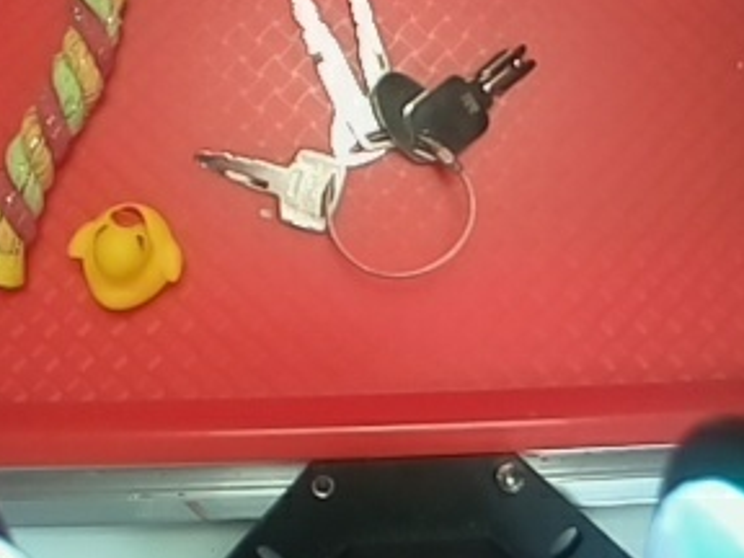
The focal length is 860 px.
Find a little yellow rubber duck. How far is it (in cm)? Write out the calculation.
Pixel: (125, 259)
Edges: (85, 279), (171, 231)
Apparent span = √((171 − 85)² + (279 − 231)²) = 98 px
Physical span ≈ 3.3 cm
Depth = focal length × physical span / apparent span = 860 × 3.3 / 98 = 29.0 cm
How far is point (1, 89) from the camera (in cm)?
29.1
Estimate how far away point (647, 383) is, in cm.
29.1
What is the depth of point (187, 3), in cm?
29.4
